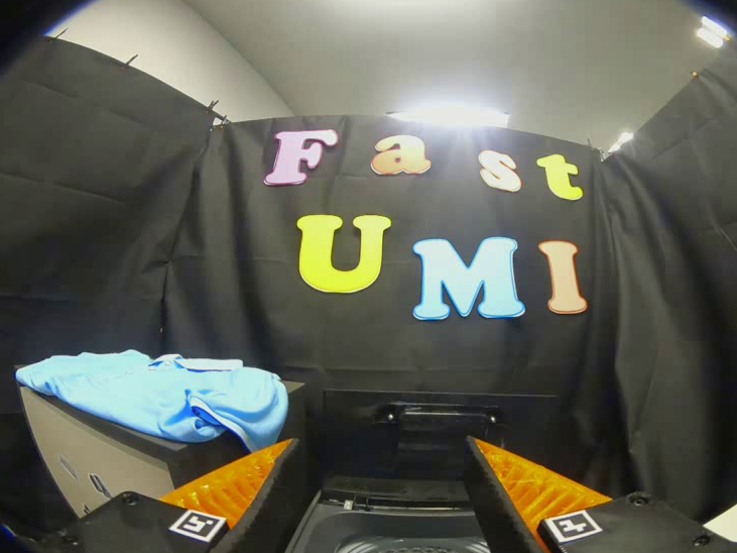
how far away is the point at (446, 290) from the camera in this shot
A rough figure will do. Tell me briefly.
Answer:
The point at (446, 290) sits about 40 inches away.
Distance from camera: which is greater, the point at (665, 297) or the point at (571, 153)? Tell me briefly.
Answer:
The point at (571, 153) lies farther out.
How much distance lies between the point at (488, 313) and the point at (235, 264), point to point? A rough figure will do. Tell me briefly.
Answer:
About 34 inches, straight-line.
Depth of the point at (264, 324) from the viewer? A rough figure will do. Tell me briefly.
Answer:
Looks like 42 inches.
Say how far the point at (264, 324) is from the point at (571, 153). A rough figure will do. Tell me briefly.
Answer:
59 inches
